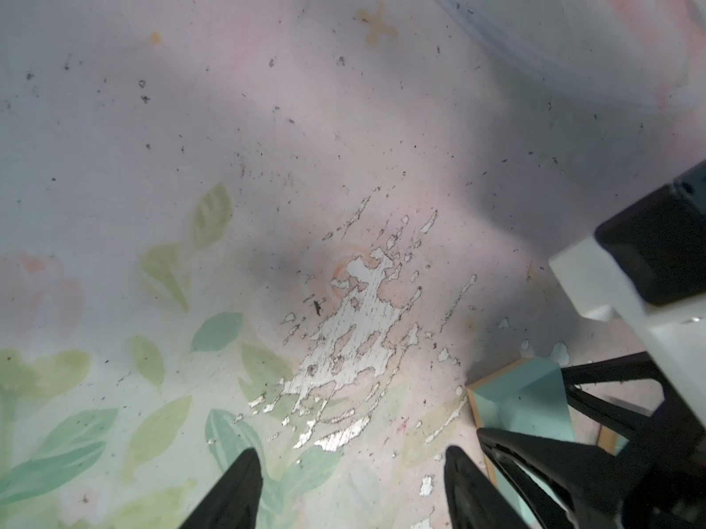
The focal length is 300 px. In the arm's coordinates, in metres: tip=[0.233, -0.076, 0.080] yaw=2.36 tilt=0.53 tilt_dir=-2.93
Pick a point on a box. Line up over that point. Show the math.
Box: pixel (520, 398)
Where the gripper would land: (312, 378)
Gap right in the picture ≈ 0.111 m
Gap up in the picture ≈ -0.012 m
Picture right, in the arm's axes = (cos(yaw), sin(yaw)) = (cos(2.36), sin(2.36)) = (-0.710, 0.704)
Picture up, in the arm's axes = (-sin(yaw), cos(yaw)) = (-0.704, -0.710)
Move = gap right * picture right + gap up * picture up = 0.111 * (-0.710, 0.704) + (-0.012) * (-0.704, -0.710) = (-0.070, 0.087) m
New position = tip + move = (0.233, -0.076) + (-0.070, 0.087) = (0.163, 0.011) m
Distance to move = sqrt((-0.070)^2 + 0.087^2) = 0.112 m
Lined up to begin with (within 0.02 m)? 0.112 >= 0.02, so no
